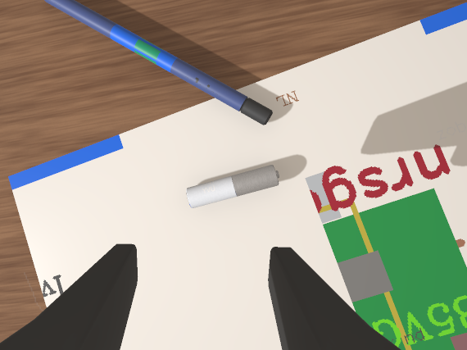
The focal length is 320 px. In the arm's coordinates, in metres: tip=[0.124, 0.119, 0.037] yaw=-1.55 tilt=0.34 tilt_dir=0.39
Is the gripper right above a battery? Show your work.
Battery: at (233, 186)
Where the gripper would land: (219, 228)
Gap right in the image ≈ 0.006 m
Gap up in the image ≈ 0.022 m
Image right, in the arm's axes = (cos(yaw), sin(yaw)) = (cos(-1.55), sin(-1.55)) = (0.021, -1.000)
Image up, in the arm's axes = (-sin(yaw), cos(yaw)) = (1.000, 0.021)
Move = gap right × image right + gap up × image up = 0.006 × (0.021, -1.000) + 0.022 × (1.000, 0.021) = (0.022, -0.006) m
Target = tip + move = (0.124, 0.119) + (0.022, -0.006) = (0.146, 0.113) m
Distance to move = √(0.022² + (-0.006)²) = 0.023 m
Lined up (within 0.02 m)? 0.023 ≥ 0.02, so no
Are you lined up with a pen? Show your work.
Pen: at (157, 55)
Where the gripper would land: (219, 228)
Gap right in the image ≈ -0.032 m
Gap up in the image ≈ 0.087 m
Image right, in the arm's axes = (cos(yaw), sin(yaw)) = (cos(-1.55), sin(-1.55)) = (0.021, -1.000)
Image up, in the arm's axes = (-sin(yaw), cos(yaw)) = (1.000, 0.021)
Move = gap right × image right + gap up × image up = -0.032 × (0.021, -1.000) + 0.087 × (1.000, 0.021) = (0.086, 0.034) m
Target = tip + move = (0.124, 0.119) + (0.086, 0.034) = (0.210, 0.153) m
Distance to move = √(0.086² + 0.034²) = 0.092 m
Lined up (within 0.02 m)? 0.092 ≥ 0.02, so no
